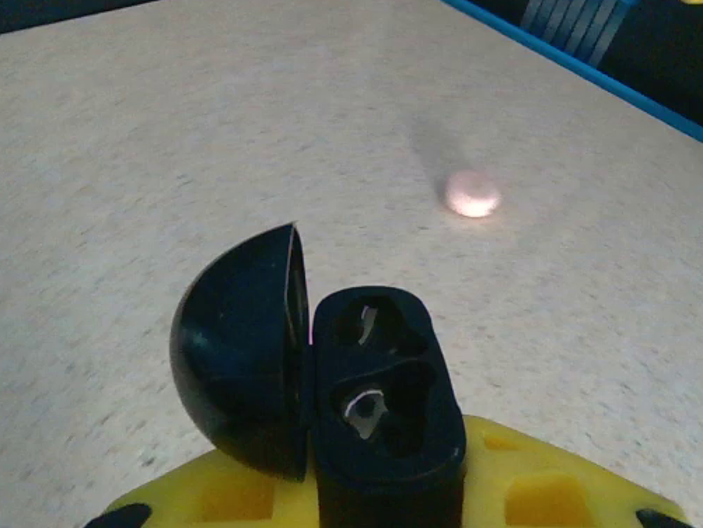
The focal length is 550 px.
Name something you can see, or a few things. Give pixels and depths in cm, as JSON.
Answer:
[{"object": "black charging case", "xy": [388, 425], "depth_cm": 7.9}]

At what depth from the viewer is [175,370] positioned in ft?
0.23

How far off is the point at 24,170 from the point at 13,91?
4.07 inches

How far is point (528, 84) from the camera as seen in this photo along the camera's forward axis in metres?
0.63

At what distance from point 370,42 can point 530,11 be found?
26.3cm

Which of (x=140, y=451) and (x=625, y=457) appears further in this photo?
(x=625, y=457)

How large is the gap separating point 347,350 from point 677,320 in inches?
16.41

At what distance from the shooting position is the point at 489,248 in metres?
0.43

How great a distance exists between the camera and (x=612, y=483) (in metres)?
0.06

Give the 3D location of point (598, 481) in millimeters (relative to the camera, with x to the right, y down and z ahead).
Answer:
(30, 26, 65)

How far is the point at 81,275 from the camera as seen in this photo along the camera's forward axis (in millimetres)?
355

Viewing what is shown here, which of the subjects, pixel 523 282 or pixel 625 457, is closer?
pixel 625 457

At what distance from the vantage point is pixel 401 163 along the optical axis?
48.6 cm

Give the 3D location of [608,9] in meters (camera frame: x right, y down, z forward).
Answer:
(0.326, -0.323, 0.659)

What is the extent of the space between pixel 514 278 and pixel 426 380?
35.2cm

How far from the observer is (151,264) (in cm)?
37.0

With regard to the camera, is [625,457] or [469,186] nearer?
[625,457]

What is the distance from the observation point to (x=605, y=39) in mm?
679
